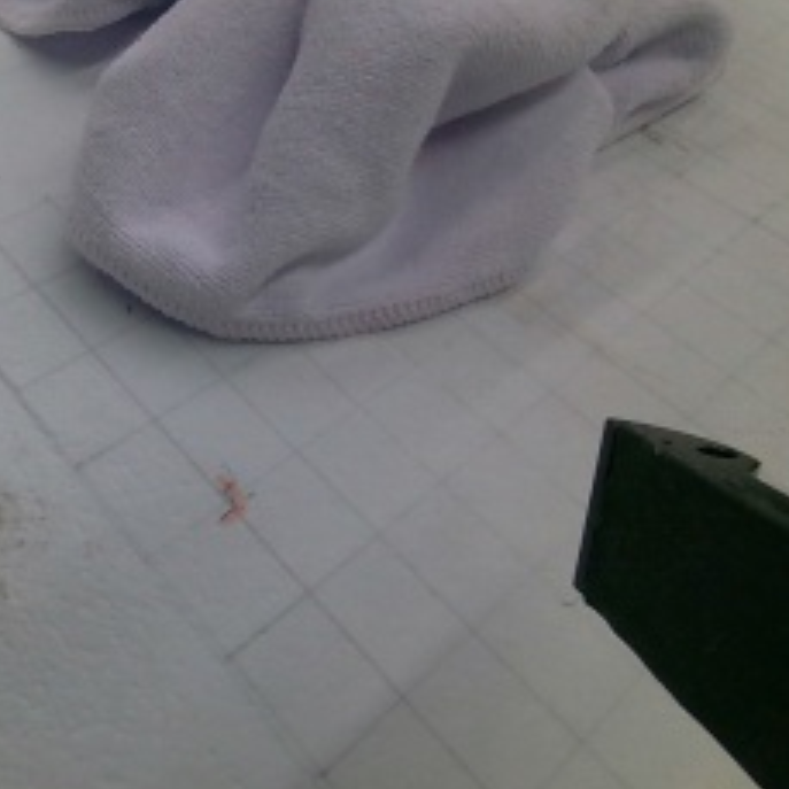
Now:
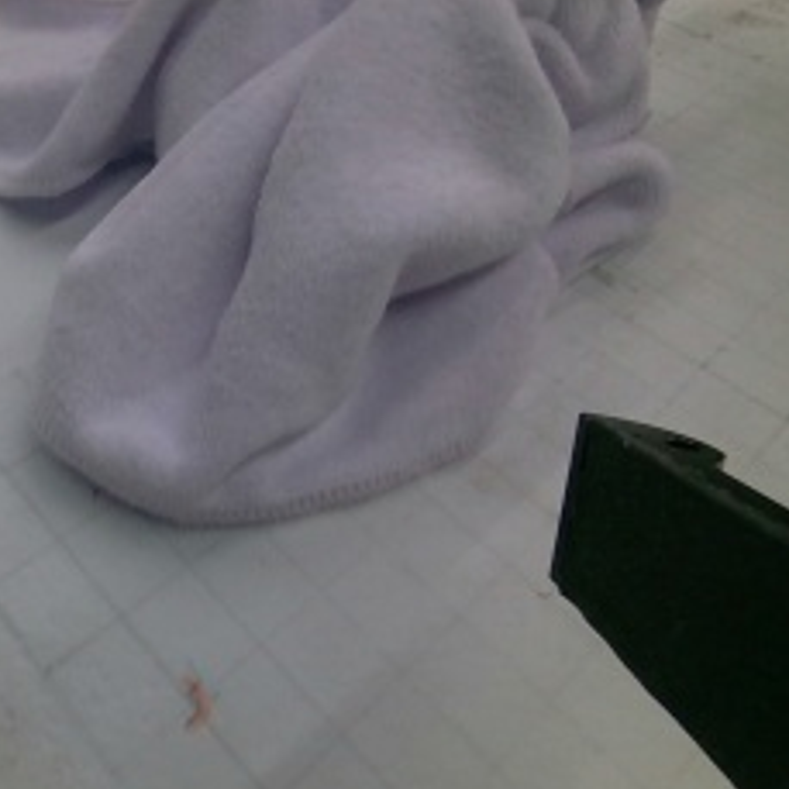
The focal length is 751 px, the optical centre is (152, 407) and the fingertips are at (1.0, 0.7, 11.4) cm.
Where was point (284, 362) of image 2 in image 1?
[332, 159]
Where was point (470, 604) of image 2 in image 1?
[510, 423]
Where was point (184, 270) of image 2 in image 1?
[227, 76]
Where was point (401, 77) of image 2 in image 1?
out of view
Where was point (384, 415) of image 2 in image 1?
[427, 241]
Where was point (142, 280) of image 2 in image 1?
[185, 83]
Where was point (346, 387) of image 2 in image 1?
[392, 200]
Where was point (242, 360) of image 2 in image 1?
[288, 155]
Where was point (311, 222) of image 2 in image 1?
[366, 11]
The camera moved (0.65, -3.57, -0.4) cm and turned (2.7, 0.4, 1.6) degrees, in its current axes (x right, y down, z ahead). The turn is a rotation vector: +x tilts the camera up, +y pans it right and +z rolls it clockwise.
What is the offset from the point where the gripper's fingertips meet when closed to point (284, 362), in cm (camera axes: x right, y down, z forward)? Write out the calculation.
Match in image 1: (332, 159)
Lens distortion: small
Without the rotation = (332, 159) rotated by (-2.7, -0.4, -1.6) degrees = (318, 193)
Disparity in y = 193 - 362 = -169 px
Pixels from centre = 193 - 407 = -214 px
Depth = (focal length * move down - pixels from centre * move ahead) / disparity = (751 * (-3.57) - (-214) * (-0.4)) / (-169) = (-2681.07 - 85.6) / (-169) = -2766.67 / (-169) = 16.4 cm
Right of the camera = (x - centre x) * depth / focal length = (284 - 152) * 16.4 / 751 = 2.9 cm
Down from the camera = (y - centre y) * depth / focal length = (362 - 407) * 16.4 / 751 = -1.0 cm
Offset = (right, down, depth) - fingertips = (2.9, -1.0, 16.4) - (1.0, 0.7, 11.4) = (1.9, -1.7, 5.0) cm
Between the fingers? no
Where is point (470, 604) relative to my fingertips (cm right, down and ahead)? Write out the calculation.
Match in image 1: (510, 423)
Lens distortion: small
Without the rotation = (510, 423) rotated by (-2.7, -0.4, -1.6) degrees = (505, 448)
Disparity in y = 448 - 604 = -156 px
Pixels from centre = 448 - 407 = 41 px
Depth = (focal length * move down - pixels from centre * move ahead) / disparity = (751 * (-3.57) - 41 * (-0.4)) / (-156) = (-2681.07 - (-16.4)) / (-156) = -2664.67 / (-156) = 17.1 cm
Right of the camera = (x - centre x) * depth / focal length = (470 - 152) * 17.1 / 751 = 7.2 cm
Down from the camera = (y - centre y) * depth / focal length = (604 - 407) * 17.1 / 751 = 4.5 cm
Offset = (right, down, depth) - fingertips = (7.2, 4.5, 17.1) - (1.0, 0.7, 11.4) = (6.2, 3.8, 5.7) cm
Between the fingers? no
